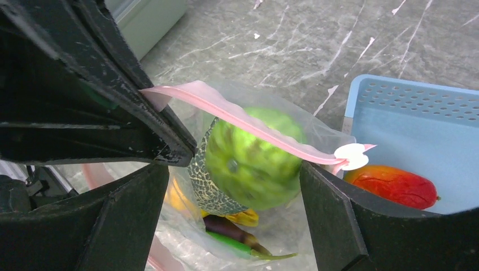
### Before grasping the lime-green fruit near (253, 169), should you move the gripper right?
Yes.

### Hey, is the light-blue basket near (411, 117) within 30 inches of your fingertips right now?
Yes.

